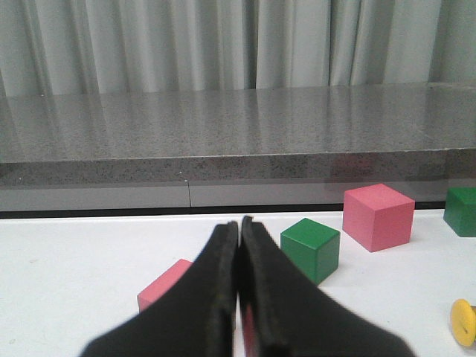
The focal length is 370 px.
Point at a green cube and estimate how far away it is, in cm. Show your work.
Pixel: (309, 243)
Endpoints: (294, 223), (336, 268)
Size in pixels = √((336 - 294)² + (268 - 223)²) = 62 px
True size ≈ 6.8 cm
Distance = focal length · true size / size in pixels = 370 · 6.8 / 62 = 40.6 cm
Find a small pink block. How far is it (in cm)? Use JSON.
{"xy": [377, 211], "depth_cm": 43.9}
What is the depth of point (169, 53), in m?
1.088
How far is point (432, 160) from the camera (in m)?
0.517
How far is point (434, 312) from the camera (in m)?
0.363
